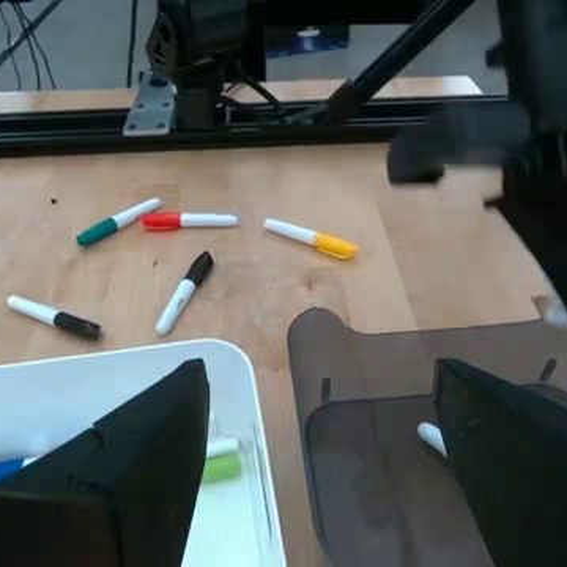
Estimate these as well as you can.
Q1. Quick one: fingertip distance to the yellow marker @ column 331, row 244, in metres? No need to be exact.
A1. 0.32

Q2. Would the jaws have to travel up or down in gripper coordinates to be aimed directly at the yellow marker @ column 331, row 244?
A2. down

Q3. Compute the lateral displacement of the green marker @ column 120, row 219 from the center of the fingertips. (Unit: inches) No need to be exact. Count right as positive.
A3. -6

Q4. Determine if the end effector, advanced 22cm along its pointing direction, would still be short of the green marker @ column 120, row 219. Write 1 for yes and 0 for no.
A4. 1

